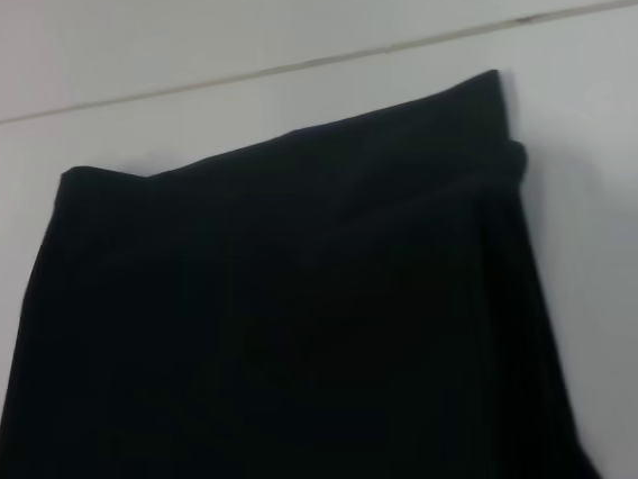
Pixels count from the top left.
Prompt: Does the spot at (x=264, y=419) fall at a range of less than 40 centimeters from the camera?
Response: Yes.

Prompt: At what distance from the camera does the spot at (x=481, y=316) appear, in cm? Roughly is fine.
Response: 27 centimeters or so.

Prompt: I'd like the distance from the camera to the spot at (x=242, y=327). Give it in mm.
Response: That's 321 millimeters.

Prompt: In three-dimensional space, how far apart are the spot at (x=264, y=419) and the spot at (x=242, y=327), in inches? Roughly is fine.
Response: My estimate is 2 inches.

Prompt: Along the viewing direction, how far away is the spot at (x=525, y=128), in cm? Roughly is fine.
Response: I'd estimate 30 centimeters.

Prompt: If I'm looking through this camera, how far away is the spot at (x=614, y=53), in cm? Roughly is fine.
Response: Approximately 29 centimeters.

